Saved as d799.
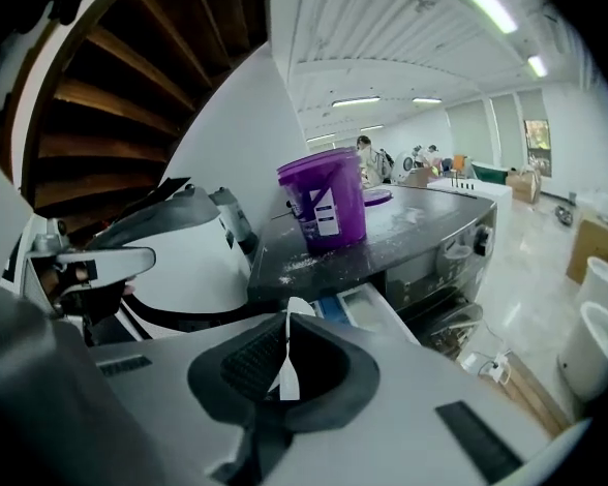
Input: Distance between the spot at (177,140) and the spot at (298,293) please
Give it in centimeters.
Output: 173.4 cm
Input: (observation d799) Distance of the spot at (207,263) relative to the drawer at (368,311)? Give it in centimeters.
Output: 39.5 cm
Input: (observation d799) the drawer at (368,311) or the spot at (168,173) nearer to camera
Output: the drawer at (368,311)
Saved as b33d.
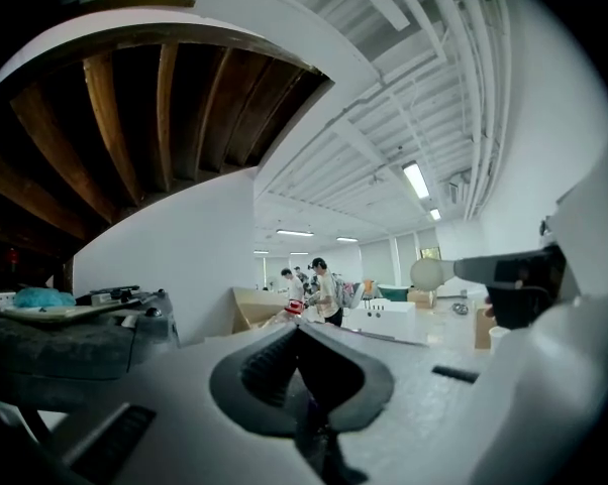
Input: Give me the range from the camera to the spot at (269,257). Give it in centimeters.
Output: 645.8 cm
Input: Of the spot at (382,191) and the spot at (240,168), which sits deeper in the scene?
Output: the spot at (382,191)
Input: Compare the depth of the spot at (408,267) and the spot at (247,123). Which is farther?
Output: the spot at (408,267)
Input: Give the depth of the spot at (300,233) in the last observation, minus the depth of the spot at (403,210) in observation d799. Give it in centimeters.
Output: 394.0 cm
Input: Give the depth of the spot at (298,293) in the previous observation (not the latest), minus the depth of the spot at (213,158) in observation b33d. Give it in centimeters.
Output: -93.2 cm
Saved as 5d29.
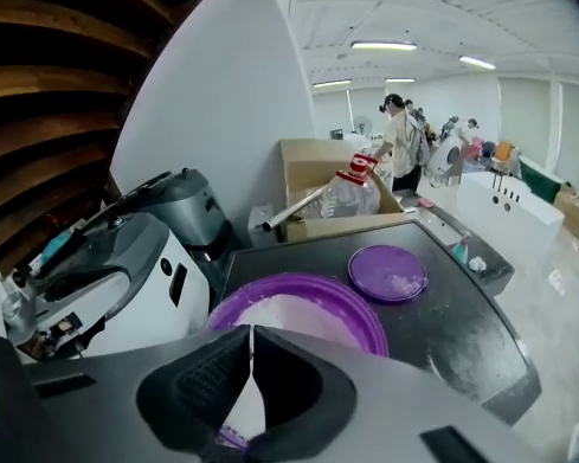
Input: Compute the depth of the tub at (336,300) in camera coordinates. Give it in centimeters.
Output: 17.1 cm
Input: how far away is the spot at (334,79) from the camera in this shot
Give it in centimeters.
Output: 419.0 cm
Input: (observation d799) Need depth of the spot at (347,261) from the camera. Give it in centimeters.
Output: 23.7 cm
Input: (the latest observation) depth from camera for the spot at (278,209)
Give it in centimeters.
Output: 146.8 cm
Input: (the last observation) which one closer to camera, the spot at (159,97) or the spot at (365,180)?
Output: the spot at (365,180)
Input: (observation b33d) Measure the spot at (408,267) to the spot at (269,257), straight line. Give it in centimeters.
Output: 545.1 cm
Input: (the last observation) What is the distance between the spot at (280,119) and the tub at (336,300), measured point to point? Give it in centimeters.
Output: 127.6 cm
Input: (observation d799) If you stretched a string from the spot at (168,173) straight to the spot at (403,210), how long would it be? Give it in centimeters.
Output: 184.3 cm
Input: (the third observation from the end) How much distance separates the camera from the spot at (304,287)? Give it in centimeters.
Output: 21.1 cm
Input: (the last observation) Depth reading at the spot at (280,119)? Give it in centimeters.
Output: 112.8 cm
